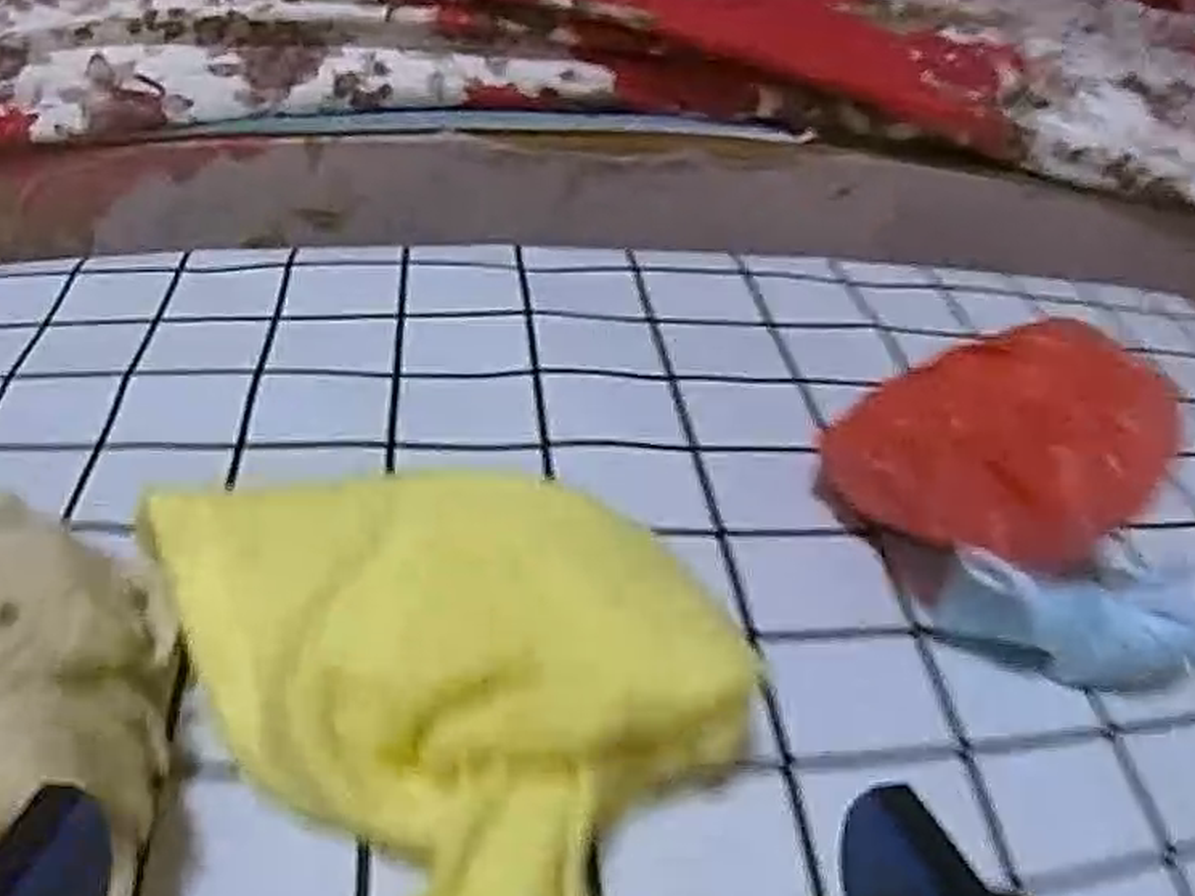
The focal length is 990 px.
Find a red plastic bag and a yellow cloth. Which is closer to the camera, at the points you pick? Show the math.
Red plastic bag: pixel (1027, 445), depth ~ 19.9 cm
Yellow cloth: pixel (456, 670), depth ~ 17.0 cm
Compare the depths: 17.0 < 19.9
Answer: yellow cloth
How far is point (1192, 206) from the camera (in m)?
0.434
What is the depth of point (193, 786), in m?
0.199
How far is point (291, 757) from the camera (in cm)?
18.0
